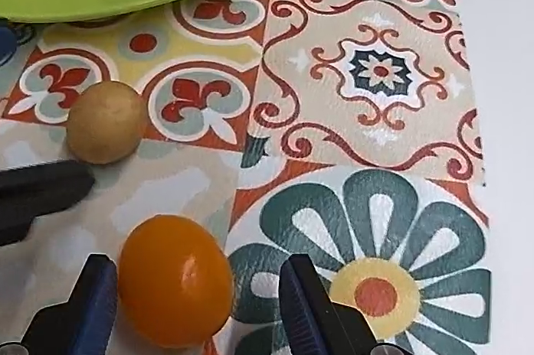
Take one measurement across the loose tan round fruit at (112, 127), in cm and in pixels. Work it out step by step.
Physical size: about 2.6 cm
Edge pixels: (71, 105), (140, 142)
Size in pixels = sqrt((140 - 71)^2 + (142 - 105)^2) = 78 px
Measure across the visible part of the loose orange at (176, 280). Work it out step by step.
Physical size: about 3.8 cm
Edge pixels: (176, 215), (176, 350)
Size in pixels = 350 - 215 = 135 px
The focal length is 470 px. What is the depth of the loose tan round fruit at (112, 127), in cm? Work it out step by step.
Distance = focal length * physical size / size in pixels = 470 * 2.6 / 78 = 15.7 cm
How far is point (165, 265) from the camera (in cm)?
12.0
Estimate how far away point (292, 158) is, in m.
0.164
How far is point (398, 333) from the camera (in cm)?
12.9
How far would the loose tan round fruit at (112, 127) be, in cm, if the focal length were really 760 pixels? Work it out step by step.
Distance = focal length * physical size / size in pixels = 760 * 2.6 / 78 = 25.3 cm
